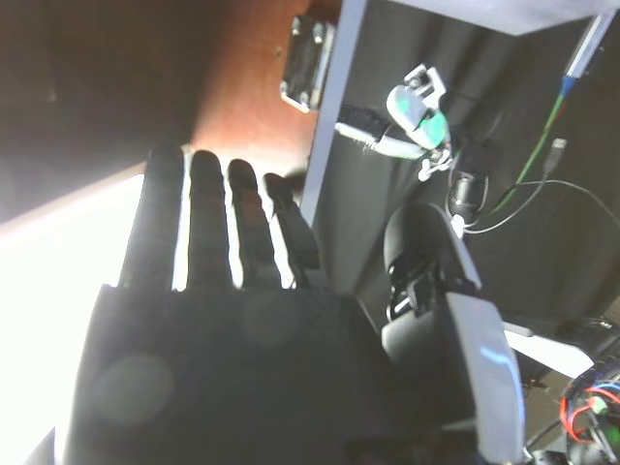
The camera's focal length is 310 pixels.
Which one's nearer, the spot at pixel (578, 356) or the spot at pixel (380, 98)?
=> The spot at pixel (578, 356)
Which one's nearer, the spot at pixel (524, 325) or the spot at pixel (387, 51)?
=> The spot at pixel (524, 325)
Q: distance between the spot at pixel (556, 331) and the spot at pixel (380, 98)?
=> About 0.640 meters
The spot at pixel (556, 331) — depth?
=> About 0.449 meters
